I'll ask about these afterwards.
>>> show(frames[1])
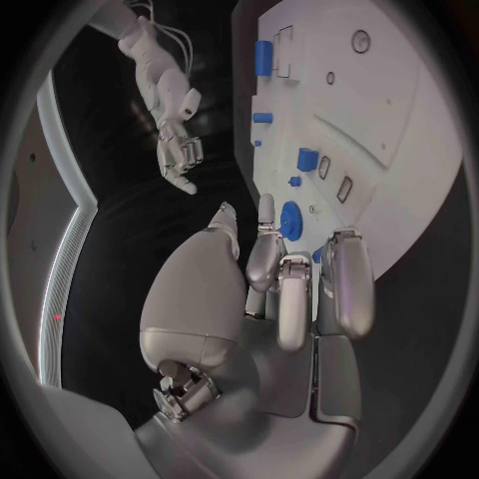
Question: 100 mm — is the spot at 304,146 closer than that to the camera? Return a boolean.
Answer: False

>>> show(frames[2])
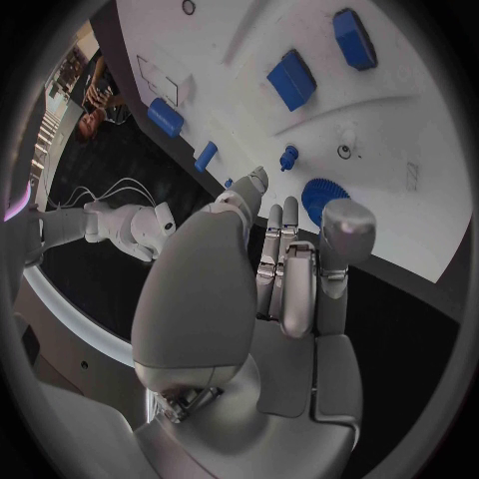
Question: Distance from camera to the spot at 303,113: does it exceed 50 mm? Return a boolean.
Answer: True

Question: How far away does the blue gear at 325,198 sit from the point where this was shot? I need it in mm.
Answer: 106 mm

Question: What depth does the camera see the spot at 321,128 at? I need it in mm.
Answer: 72 mm

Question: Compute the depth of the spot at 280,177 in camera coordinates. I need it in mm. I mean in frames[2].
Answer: 152 mm

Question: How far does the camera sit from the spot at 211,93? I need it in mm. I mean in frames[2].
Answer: 104 mm

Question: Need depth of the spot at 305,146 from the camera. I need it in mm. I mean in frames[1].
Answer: 149 mm

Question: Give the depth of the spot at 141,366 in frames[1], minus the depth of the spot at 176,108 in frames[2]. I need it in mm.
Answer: 201 mm

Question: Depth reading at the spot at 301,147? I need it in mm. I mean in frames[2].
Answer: 100 mm

